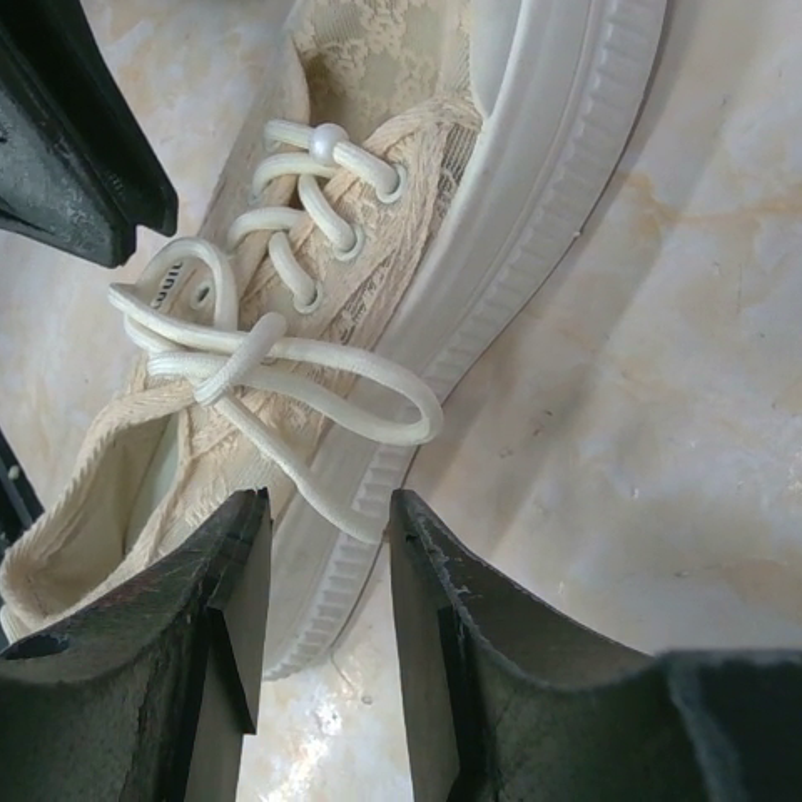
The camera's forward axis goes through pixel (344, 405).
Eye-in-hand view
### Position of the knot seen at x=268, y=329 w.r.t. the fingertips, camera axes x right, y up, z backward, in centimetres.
(-1.3, 3.7, -0.9)

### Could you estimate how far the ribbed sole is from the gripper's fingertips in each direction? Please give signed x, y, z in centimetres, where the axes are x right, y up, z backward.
(6.1, 8.9, -0.7)

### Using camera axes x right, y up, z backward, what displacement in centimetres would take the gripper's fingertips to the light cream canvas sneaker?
(2.0, 7.2, -0.6)

